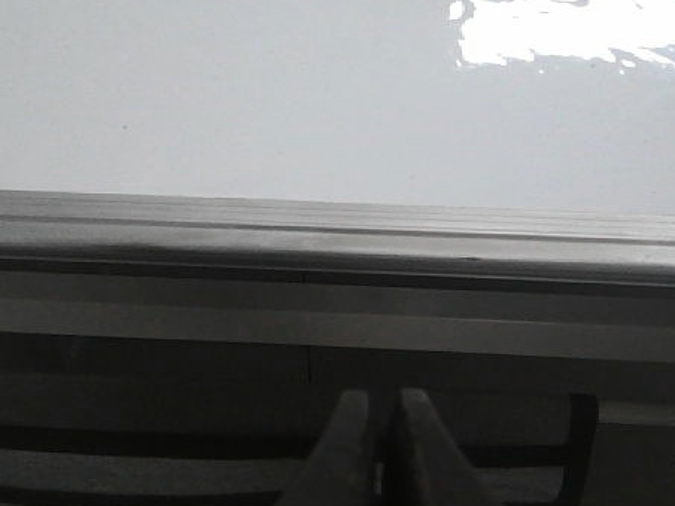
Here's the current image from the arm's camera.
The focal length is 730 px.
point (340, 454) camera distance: 9.1 cm
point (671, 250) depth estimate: 23.1 cm
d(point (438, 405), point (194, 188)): 15.5 cm
